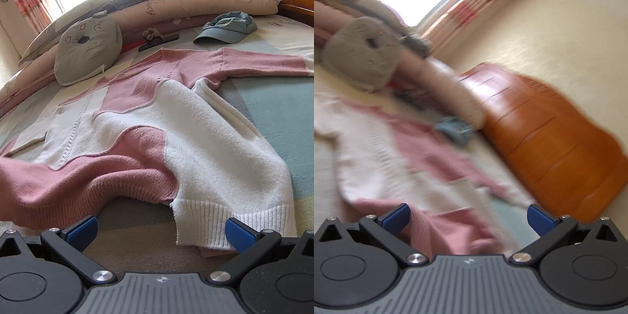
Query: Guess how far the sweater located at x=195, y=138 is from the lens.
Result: About 9.0in.
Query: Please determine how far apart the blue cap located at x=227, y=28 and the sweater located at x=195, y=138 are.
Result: About 18.9in.
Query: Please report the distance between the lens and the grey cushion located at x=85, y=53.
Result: About 25.4in.
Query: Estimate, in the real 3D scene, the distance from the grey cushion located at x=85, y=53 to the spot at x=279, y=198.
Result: About 29.8in.
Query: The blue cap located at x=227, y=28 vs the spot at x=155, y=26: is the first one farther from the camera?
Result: No.
